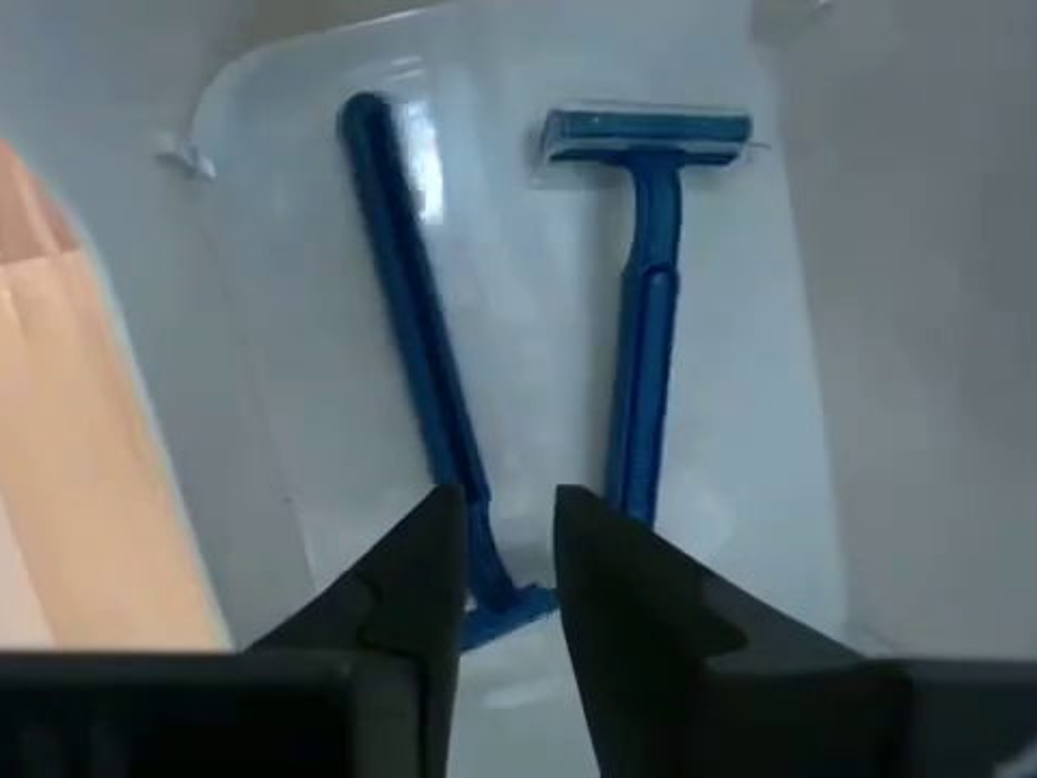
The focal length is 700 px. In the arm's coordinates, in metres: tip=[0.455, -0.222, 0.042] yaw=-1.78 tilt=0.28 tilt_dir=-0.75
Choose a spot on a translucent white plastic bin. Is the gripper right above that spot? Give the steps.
Translucent white plastic bin: pixel (901, 472)
Going straight down, the gripper lands at: (462, 453)
Error right in the picture ≈ 0.092 m
Error up in the picture ≈ -0.003 m
Picture right, in the arm's axes = (cos(yaw), sin(yaw)) = (cos(-1.78), sin(-1.78)) = (-0.208, -0.978)
Picture up, in the arm's axes = (-sin(yaw), cos(yaw)) = (0.978, -0.208)
Move = error right × picture right + error up × picture up = 0.092 × (-0.208, -0.978) + (-0.003) × (0.978, -0.208) = (-0.022, -0.089) m
Target = tip + move = (0.455, -0.222) + (-0.022, -0.089) = (0.433, -0.311) m
Length of the move = √((-0.022)² + (-0.089)²) = 0.092 m
Lined up (within 0.02 m)? 0.092 ≥ 0.02, so no
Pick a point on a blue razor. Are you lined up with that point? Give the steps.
Blue razor: pixel (651, 141)
Going straight down, the gripper lands at: (462, 453)
Error right in the picture ≈ 0.036 m
Error up in the picture ≈ 0.065 m
Picture right, in the arm's axes = (cos(yaw), sin(yaw)) = (cos(-1.78), sin(-1.78)) = (-0.208, -0.978)
Picture up, in the arm's axes = (-sin(yaw), cos(yaw)) = (0.978, -0.208)
Move = error right × picture right + error up × picture up = 0.036 × (-0.208, -0.978) + 0.065 × (0.978, -0.208) = (0.056, -0.049) m
Target = tip + move = (0.455, -0.222) + (0.056, -0.049) = (0.511, -0.271) m
Length of the move = √(0.056² + (-0.049)²) = 0.074 m
Lined up (within 0.02 m)? 0.074 ≥ 0.02, so no
